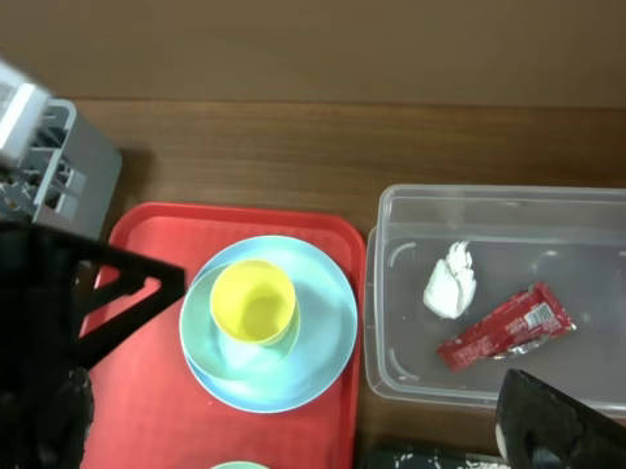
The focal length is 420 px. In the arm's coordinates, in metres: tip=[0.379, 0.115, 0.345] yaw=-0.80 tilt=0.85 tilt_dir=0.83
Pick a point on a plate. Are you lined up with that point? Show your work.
Plate: pixel (286, 388)
Where the gripper would land if it went straight down: (319, 415)
Offset right in the picture ≈ -0.033 m
Offset up in the picture ≈ 0.025 m
Picture right, in the arm's axes = (cos(yaw), sin(yaw)) = (cos(-0.80), sin(-0.80)) = (0.697, -0.717)
Picture up, in the arm's axes = (-sin(yaw), cos(yaw)) = (0.717, 0.697)
Move = offset right × picture right + offset up × picture up = -0.033 × (0.697, -0.717) + 0.025 × (0.717, 0.697) = (-0.005, 0.041) m
New position = tip + move = (0.379, 0.115) + (-0.005, 0.041) = (0.374, 0.156) m
Distance to move = √((-0.005)² + 0.041²) = 0.041 m
Lined up (within 0.02 m)? 0.041 ≥ 0.02, so no
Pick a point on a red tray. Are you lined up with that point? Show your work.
Red tray: pixel (163, 425)
Where the gripper would land if it went straight down: (319, 415)
Offset right in the picture ≈ -0.157 m
Offset up in the picture ≈ -0.011 m
Picture right, in the arm's axes = (cos(yaw), sin(yaw)) = (cos(-0.80), sin(-0.80)) = (0.697, -0.717)
Picture up, in the arm's axes = (-sin(yaw), cos(yaw)) = (0.717, 0.697)
Move = offset right × picture right + offset up × picture up = -0.157 × (0.697, -0.717) + (-0.011) × (0.717, 0.697) = (-0.117, 0.105) m
New position = tip + move = (0.379, 0.115) + (-0.117, 0.105) = (0.262, 0.220) m
Distance to move = √((-0.117)² + 0.105²) = 0.157 m
Lined up (within 0.02 m)? 0.157 ≥ 0.02, so no
